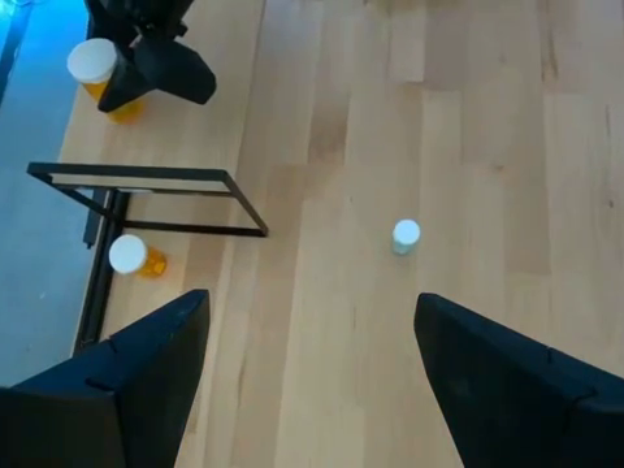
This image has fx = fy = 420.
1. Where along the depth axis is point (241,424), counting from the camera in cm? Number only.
46.4
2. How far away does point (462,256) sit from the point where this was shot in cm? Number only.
49.6
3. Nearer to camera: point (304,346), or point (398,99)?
point (304,346)
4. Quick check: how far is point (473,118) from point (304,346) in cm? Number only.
34.9
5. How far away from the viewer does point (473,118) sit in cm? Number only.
54.5
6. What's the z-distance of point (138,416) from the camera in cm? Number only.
6.3
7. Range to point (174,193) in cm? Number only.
39.5
